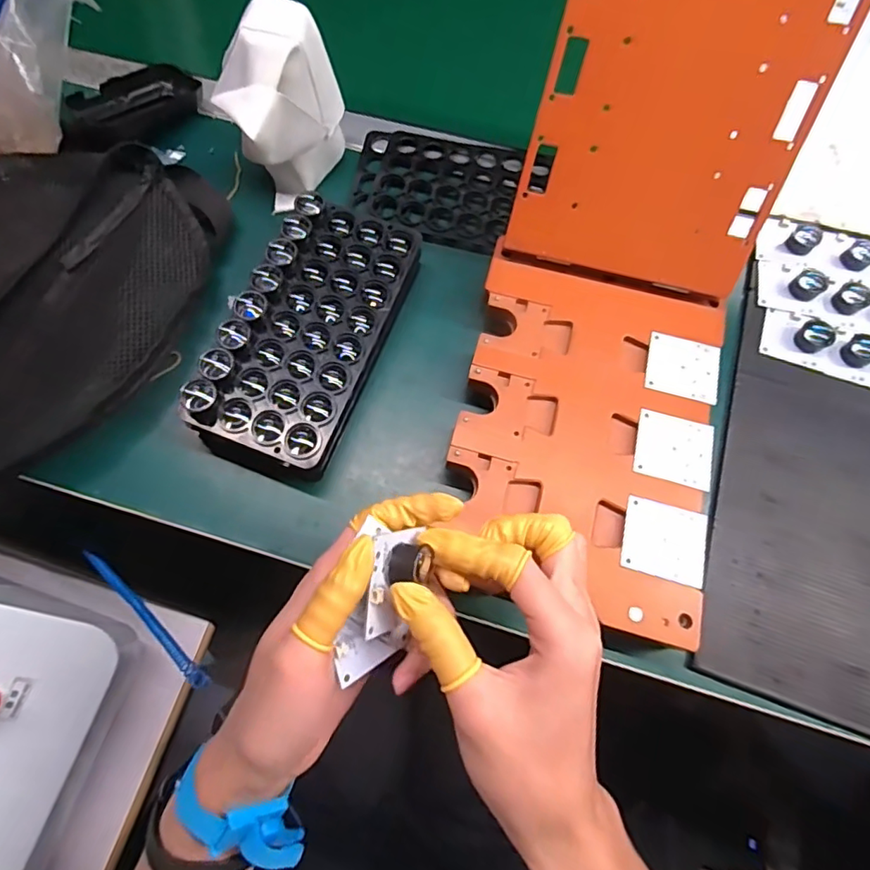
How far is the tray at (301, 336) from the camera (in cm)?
38.6
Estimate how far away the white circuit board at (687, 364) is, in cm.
37.5
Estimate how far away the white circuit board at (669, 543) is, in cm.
33.2
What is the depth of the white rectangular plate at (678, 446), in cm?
35.3
